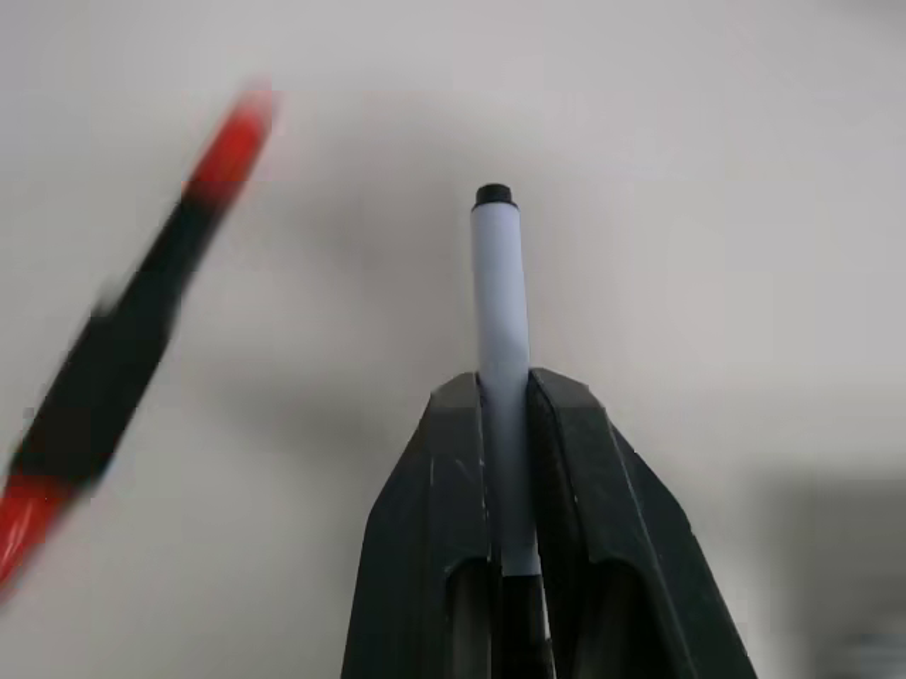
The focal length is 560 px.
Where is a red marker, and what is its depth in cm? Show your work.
Pixel: (67, 449)
Edges: (92, 315), (161, 353)
Size in the image = √((161 − 92)² + (353 − 315)²) = 79 px
Physical size ≈ 1.7 cm
Distance from the camera = focal length × physical size ÷ size in the image = 560 × 1.7 ÷ 79 = 12.1 cm
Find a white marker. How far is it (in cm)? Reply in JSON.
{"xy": [501, 311], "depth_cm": 9.7}
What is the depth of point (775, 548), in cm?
12.2
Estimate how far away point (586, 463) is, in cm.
6.7
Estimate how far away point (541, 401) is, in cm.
8.1
